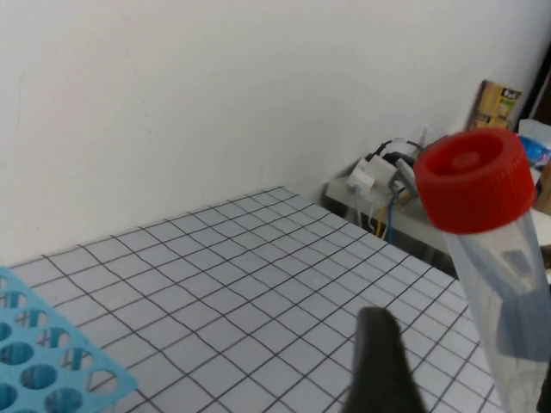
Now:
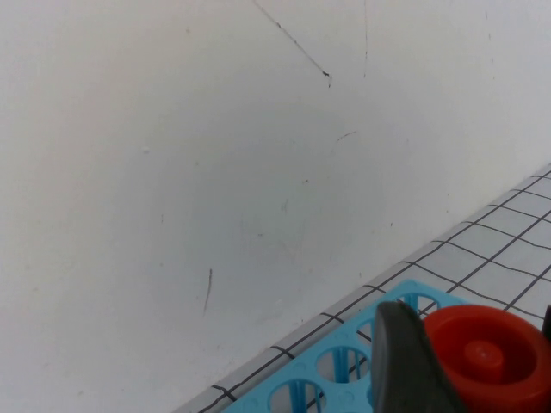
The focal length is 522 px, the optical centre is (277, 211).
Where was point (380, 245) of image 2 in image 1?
[20, 234]
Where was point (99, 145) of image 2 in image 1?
out of view
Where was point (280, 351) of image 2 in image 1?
out of view
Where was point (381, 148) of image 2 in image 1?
[26, 169]
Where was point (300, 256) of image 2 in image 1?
out of view
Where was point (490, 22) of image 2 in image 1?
[144, 101]
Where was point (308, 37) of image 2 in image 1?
out of view
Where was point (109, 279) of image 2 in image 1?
out of view
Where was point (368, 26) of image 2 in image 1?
[18, 90]
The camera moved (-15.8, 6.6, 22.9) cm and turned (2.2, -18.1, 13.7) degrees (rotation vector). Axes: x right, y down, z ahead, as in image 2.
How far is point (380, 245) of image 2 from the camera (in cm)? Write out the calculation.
In image 1: (20, 234)
Lens distortion: small
With the camera's turn undone = (20, 234) rotated by (-2.2, 18.1, -13.7) degrees = (214, 287)
Parallax in x = 214 − 380 = -166 px
Pixels from centre = 214 − 277 = -63 px
Depth = (focal length × move right − pixels from centre × move ahead) / parallax = (522 × (-15.8) − (-63) × 22.9) / (-166) = (-8247.6 − (-1442.7)) / (-166) = -6804.9 / (-166) = 41.0 cm
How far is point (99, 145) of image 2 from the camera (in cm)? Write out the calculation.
In image 1: out of view, so can't triangulate
Depth ≈ 24.5 cm
